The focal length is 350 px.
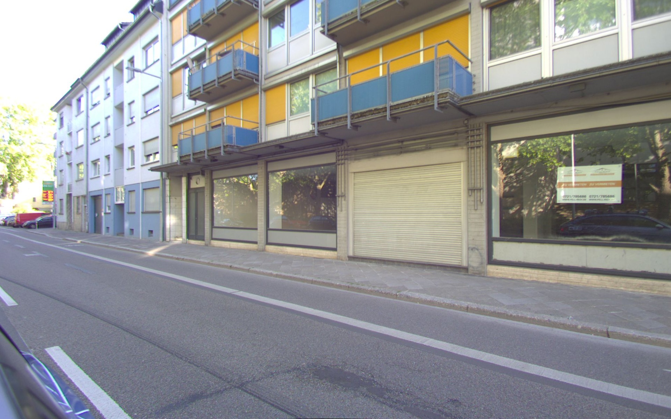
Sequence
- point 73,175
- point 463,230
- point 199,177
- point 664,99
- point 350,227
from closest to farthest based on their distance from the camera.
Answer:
point 664,99
point 463,230
point 350,227
point 199,177
point 73,175

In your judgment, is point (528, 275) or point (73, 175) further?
point (73, 175)

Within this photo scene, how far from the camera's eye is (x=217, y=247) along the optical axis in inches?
606

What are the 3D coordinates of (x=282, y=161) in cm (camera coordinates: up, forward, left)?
(163, 1256, 171)

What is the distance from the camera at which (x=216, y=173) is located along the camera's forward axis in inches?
614

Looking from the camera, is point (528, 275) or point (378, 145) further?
point (378, 145)

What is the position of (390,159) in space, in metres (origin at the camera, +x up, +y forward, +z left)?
(1.30, 9.51, -1.65)

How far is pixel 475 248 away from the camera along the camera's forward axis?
7.92 m

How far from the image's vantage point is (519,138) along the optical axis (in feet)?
24.4

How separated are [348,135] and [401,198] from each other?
228 cm

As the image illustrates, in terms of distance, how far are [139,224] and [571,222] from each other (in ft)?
79.0

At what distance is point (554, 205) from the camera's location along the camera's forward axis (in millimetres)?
13641

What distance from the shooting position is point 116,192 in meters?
24.8

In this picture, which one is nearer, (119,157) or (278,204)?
(278,204)

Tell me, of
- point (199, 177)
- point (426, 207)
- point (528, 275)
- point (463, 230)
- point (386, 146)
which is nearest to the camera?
point (528, 275)

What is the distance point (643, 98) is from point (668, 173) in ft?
37.4

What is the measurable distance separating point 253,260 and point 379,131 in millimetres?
5559

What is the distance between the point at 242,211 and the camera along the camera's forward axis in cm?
1704

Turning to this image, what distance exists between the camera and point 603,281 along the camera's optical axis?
645cm

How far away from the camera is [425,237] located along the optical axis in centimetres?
886

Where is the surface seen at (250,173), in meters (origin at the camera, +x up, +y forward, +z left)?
(1.37, 13.85, 3.18)

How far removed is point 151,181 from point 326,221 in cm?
1040

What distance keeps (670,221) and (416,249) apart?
14938 mm
